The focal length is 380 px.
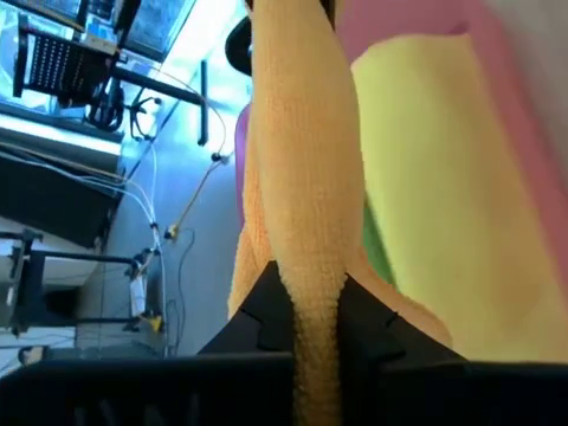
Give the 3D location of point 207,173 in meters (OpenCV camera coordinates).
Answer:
(-0.532, -0.274, 2.656)

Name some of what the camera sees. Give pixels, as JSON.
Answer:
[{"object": "green towel", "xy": [373, 252]}]

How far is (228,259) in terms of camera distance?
2.209 metres

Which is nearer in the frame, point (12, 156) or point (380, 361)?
point (380, 361)

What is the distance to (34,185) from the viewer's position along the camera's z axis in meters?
4.301

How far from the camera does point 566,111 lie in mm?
180

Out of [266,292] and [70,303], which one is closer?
[266,292]

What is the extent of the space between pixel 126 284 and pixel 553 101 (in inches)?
143.68

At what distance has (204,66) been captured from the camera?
9.997 ft

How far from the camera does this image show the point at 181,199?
296.4 centimetres

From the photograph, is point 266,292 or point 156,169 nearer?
point 266,292

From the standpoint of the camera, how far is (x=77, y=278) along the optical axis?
4.534 m

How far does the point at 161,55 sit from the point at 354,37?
12.675 ft

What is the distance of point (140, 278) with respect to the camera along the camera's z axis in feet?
10.297

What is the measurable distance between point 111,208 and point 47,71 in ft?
9.377

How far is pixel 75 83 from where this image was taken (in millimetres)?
2125

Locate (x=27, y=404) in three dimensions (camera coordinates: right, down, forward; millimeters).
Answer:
(-24, 18, 36)

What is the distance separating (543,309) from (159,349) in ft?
9.932
